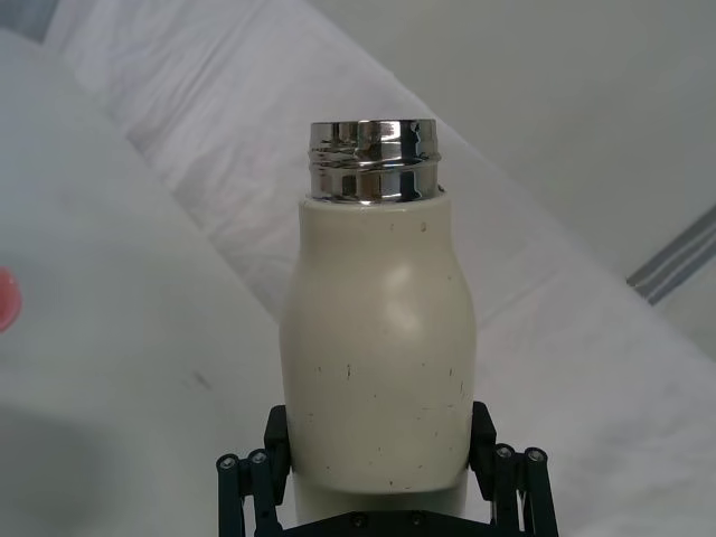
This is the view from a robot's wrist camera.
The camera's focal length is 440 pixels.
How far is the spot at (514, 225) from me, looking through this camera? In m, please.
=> 0.492 m
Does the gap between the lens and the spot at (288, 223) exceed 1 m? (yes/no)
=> No
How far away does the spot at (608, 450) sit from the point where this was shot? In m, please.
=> 0.456 m
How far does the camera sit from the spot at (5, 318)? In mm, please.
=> 197 mm
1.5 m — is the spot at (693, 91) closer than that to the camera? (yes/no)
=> Yes
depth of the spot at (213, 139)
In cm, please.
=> 64.3 cm
